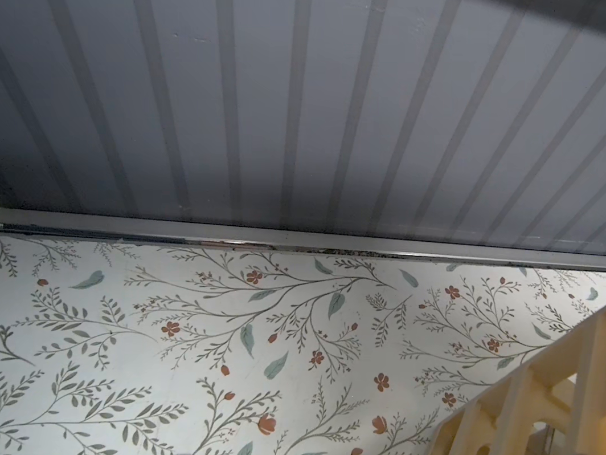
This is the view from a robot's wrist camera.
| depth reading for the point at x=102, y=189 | 463mm. |
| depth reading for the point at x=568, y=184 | 426mm. |
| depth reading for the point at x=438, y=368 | 386mm. |
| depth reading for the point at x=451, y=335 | 410mm. |
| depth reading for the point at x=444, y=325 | 416mm. |
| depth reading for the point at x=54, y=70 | 364mm. |
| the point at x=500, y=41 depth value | 311mm. |
